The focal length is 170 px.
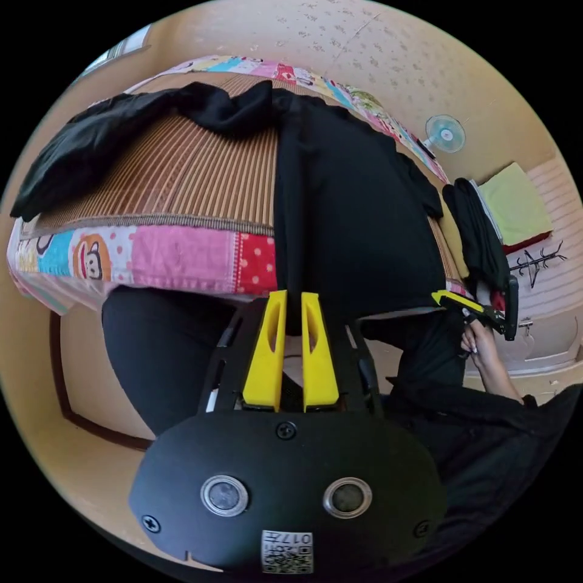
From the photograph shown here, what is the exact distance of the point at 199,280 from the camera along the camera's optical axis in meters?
0.20

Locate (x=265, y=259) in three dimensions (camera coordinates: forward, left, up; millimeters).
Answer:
(227, 40, 52)

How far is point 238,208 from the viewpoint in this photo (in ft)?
0.72

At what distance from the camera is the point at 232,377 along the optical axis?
0.07 m

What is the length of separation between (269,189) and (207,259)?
0.15 meters

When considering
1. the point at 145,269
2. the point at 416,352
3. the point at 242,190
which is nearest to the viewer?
the point at 145,269

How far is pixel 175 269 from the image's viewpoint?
0.18 meters

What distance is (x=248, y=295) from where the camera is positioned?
9.33 inches

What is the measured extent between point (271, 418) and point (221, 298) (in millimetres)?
226

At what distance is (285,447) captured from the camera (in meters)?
0.04

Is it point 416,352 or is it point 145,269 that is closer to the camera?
point 145,269

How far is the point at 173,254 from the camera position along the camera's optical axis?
0.18 m

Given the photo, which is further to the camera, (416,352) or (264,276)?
(416,352)

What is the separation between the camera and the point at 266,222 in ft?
0.76

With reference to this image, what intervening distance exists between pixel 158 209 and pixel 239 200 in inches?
4.64

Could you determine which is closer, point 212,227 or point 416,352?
point 212,227

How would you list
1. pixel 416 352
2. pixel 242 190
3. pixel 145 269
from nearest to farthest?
pixel 145 269, pixel 242 190, pixel 416 352

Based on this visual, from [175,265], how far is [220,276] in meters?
0.06

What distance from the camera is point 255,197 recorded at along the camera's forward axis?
233mm

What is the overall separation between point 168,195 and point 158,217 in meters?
0.04

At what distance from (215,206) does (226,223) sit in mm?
35

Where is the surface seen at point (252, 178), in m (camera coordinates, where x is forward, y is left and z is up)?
(0.239, 0.069, 0.195)

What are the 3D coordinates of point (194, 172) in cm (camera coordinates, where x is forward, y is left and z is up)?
(20.1, 15.8, 19.8)
